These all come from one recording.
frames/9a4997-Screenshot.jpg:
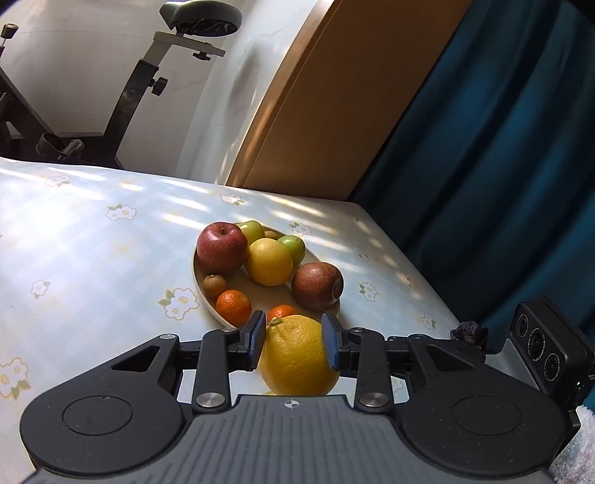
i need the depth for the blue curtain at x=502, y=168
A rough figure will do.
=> 49 centimetres
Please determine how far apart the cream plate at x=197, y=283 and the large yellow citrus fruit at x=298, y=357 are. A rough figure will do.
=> 17 centimetres
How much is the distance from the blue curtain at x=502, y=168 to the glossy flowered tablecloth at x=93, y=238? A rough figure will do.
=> 78 centimetres
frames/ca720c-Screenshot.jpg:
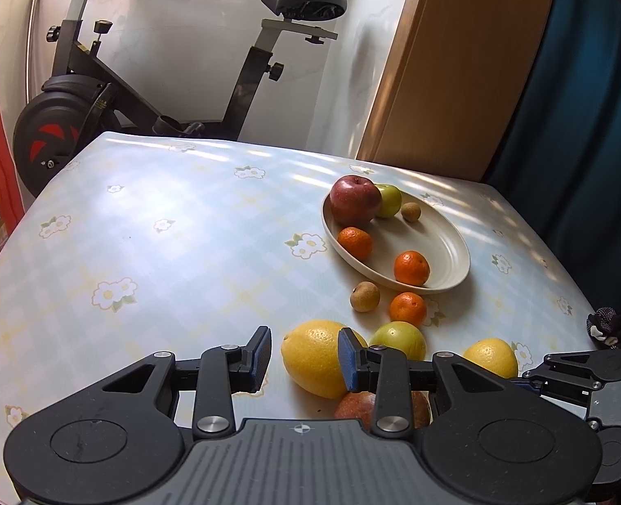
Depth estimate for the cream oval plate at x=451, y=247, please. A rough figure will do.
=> 38 centimetres
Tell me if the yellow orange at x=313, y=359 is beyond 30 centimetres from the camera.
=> no
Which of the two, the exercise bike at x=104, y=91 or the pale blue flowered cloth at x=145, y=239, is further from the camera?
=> the exercise bike
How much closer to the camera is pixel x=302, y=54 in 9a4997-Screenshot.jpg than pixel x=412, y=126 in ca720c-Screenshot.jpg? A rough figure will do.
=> 17 centimetres
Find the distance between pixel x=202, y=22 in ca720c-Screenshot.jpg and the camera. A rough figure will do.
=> 78 centimetres
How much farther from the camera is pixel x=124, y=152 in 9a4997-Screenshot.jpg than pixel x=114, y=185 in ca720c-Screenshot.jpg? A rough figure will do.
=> 54 centimetres
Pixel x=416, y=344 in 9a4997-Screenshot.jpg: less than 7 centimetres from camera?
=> no
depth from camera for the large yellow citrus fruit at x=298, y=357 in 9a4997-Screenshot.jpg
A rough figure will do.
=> 14 centimetres
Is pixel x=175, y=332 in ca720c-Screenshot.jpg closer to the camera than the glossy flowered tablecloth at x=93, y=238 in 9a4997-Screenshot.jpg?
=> yes
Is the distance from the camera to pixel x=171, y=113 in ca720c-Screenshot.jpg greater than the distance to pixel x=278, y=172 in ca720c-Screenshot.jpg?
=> yes
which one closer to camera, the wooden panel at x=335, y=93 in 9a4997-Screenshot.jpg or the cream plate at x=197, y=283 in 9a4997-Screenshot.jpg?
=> the cream plate
